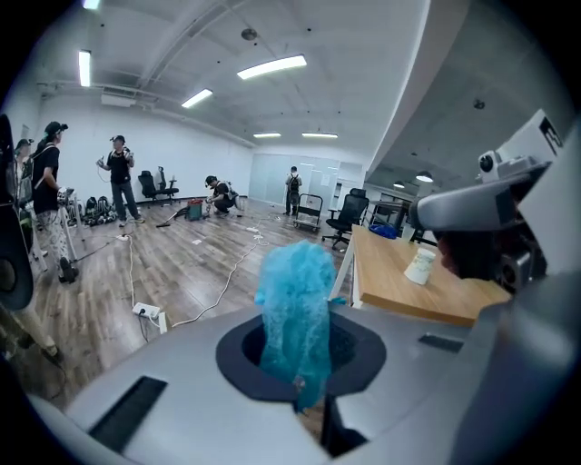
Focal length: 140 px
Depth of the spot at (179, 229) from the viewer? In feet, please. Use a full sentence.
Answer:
The spot at (179, 229) appears at a camera distance of 6.9 feet.
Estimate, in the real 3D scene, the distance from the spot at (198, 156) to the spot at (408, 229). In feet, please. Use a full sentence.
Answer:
The actual distance between the spot at (198, 156) and the spot at (408, 229) is close to 20.3 feet.
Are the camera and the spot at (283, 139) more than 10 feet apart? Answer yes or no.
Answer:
Yes.
